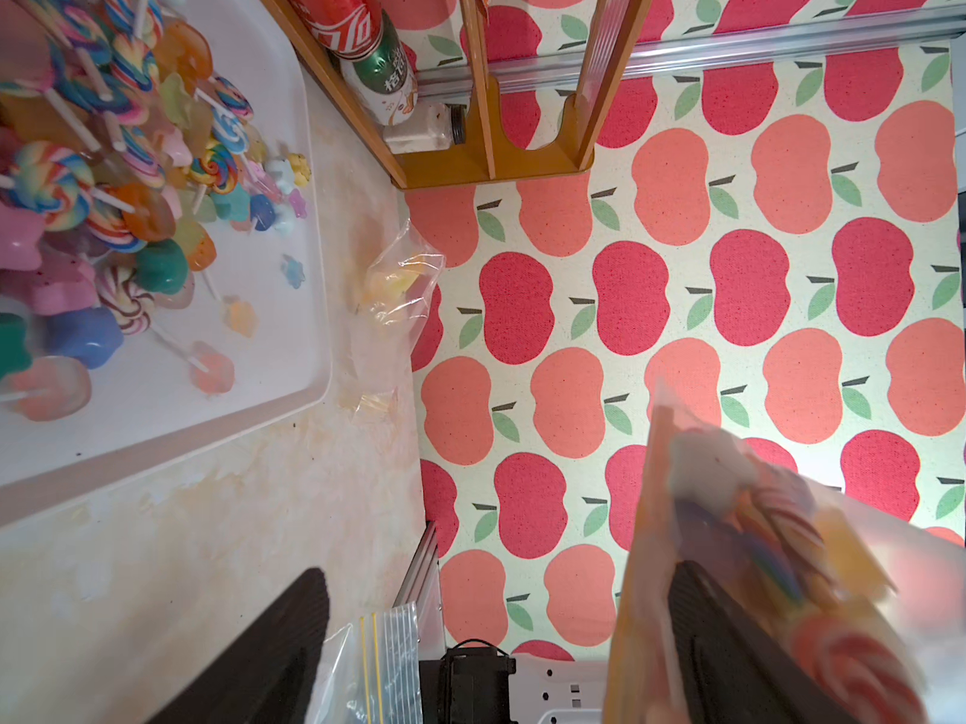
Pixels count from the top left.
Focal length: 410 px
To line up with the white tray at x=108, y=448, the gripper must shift left.
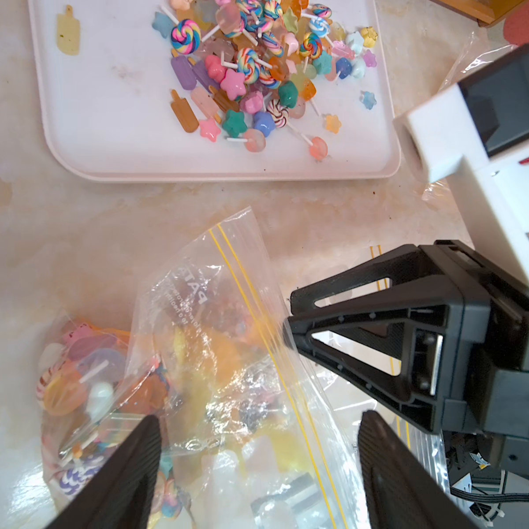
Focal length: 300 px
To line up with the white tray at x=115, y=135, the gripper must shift left.
